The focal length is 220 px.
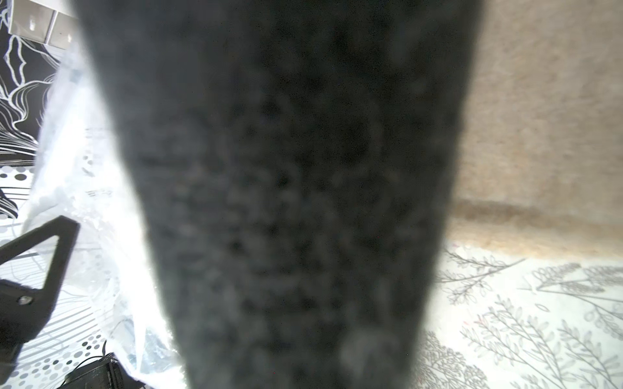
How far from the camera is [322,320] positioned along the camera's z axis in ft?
0.10

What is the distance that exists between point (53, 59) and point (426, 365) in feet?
2.87

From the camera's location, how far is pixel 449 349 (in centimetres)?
15.2

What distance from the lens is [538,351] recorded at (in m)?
0.13

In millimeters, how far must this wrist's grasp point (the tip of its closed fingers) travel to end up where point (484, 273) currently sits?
120

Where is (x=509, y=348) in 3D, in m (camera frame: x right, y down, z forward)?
(0.124, 0.088, 0.134)

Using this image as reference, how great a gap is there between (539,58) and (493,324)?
0.14 metres

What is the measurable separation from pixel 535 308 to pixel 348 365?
6.34 inches

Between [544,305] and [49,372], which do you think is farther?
[49,372]

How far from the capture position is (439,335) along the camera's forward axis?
156 millimetres

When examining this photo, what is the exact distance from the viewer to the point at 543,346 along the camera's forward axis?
4.94 inches

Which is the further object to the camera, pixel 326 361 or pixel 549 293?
pixel 549 293

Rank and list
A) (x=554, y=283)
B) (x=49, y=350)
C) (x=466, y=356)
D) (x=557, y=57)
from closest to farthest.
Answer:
1. (x=557, y=57)
2. (x=554, y=283)
3. (x=466, y=356)
4. (x=49, y=350)

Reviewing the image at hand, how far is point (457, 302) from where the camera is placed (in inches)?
5.85

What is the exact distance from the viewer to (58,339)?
57.4cm

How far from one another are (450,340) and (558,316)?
60mm

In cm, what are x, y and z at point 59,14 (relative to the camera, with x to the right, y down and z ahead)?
(-43.8, -29.7, 38.3)

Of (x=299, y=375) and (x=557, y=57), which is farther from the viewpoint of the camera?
(x=557, y=57)

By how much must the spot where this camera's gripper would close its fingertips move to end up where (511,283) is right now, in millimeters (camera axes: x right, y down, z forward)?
(122, -1, 37)

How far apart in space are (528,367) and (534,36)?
0.17m

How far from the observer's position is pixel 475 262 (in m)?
0.14

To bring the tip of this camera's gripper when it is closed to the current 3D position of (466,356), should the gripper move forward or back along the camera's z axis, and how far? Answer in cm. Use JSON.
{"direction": "forward", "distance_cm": 5.2}

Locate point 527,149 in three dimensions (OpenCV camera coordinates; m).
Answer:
(0.080, -0.015, 0.079)

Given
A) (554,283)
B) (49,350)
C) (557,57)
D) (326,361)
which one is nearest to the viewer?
(326,361)

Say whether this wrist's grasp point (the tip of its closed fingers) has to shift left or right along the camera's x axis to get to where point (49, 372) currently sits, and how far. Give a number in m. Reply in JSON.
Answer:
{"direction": "left", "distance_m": 0.672}

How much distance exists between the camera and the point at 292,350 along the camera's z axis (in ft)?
0.10

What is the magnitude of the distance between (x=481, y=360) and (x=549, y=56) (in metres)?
0.16
